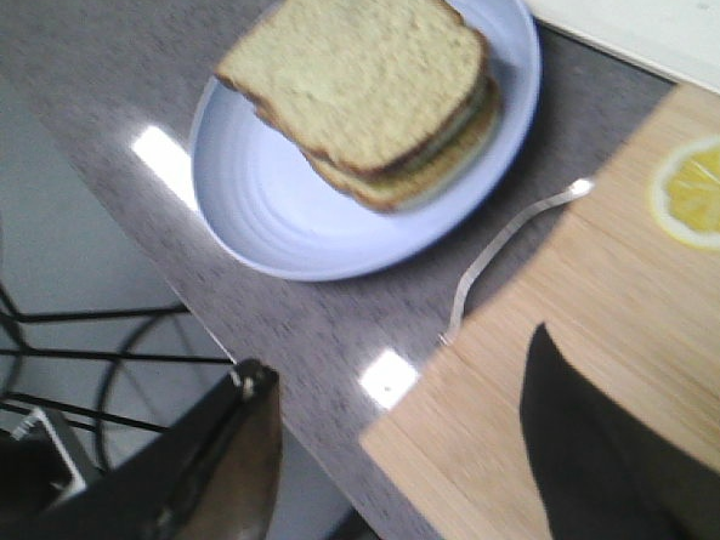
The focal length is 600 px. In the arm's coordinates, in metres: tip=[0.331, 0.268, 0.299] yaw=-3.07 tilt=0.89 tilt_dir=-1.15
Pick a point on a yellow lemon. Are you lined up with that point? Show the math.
Yellow lemon: at (713, 188)
Going straight down, the gripper lands at: (560, 471)
Offset right in the picture ~ 0.084 m
Offset up in the picture ~ 0.111 m
Picture right, in the arm's axes = (cos(yaw), sin(yaw)) = (cos(-3.07), sin(-3.07)) = (-0.997, -0.072)
Picture up, in the arm's axes = (-sin(yaw), cos(yaw)) = (0.072, -0.997)
Move = offset right * picture right + offset up * picture up = 0.084 * (-0.997, -0.072) + 0.111 * (0.072, -0.997) = (-0.076, -0.117) m
New position = tip + move = (0.331, 0.268) + (-0.076, -0.117) = (0.255, 0.151) m
Length of the move = sqrt((-0.076)**2 + (-0.117)**2) = 0.140 m
Lined up (within 0.02 m)? 0.140 >= 0.02, so no
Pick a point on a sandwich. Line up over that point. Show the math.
Sandwich: at (366, 67)
Going straight down, the gripper lands at: (560, 471)
Offset right in the picture ~ -0.064 m
Offset up in the picture ~ 0.200 m
Picture right, in the arm's axes = (cos(yaw), sin(yaw)) = (cos(-3.07), sin(-3.07)) = (-0.997, -0.072)
Picture up, in the arm's axes = (-sin(yaw), cos(yaw)) = (0.072, -0.997)
Move = offset right * picture right + offset up * picture up = -0.064 * (-0.997, -0.072) + 0.200 * (0.072, -0.997) = (0.078, -0.195) m
New position = tip + move = (0.331, 0.268) + (0.078, -0.195) = (0.409, 0.073) m
Length of the move = sqrt(0.078**2 + (-0.195)**2) = 0.210 m
Lined up before moving (within 0.02 m)? 0.210 >= 0.02, so no
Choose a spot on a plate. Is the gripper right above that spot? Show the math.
Plate: at (265, 205)
Going straight down, the gripper lands at: (560, 471)
Offset right in the picture ~ -0.162 m
Offset up in the picture ~ 0.166 m
Picture right, in the arm's axes = (cos(yaw), sin(yaw)) = (cos(-3.07), sin(-3.07)) = (-0.997, -0.072)
Picture up, in the arm's axes = (-sin(yaw), cos(yaw)) = (0.072, -0.997)
Move = offset right * picture right + offset up * picture up = -0.162 * (-0.997, -0.072) + 0.166 * (0.072, -0.997) = (0.173, -0.154) m
New position = tip + move = (0.331, 0.268) + (0.173, -0.154) = (0.504, 0.114) m
Length of the move = sqrt(0.173**2 + (-0.154)**2) = 0.232 m
Lined up (within 0.02 m)? 0.232 >= 0.02, so no
